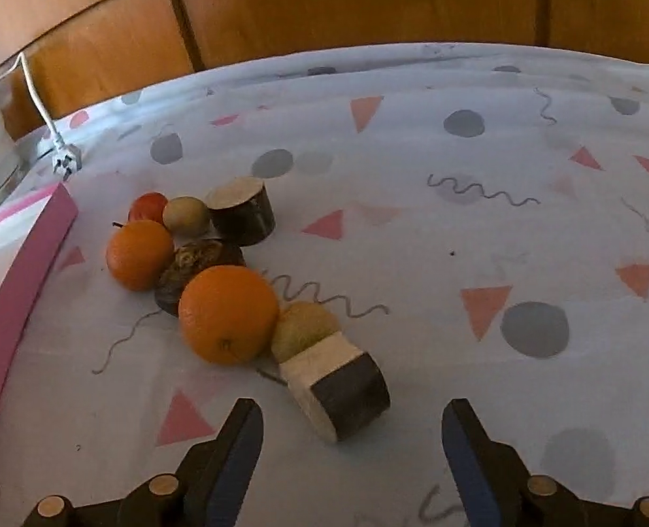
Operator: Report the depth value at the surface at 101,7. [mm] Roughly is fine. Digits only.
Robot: 356
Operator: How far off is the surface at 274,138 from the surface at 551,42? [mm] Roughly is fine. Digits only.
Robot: 323
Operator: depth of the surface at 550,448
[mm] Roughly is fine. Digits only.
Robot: 112
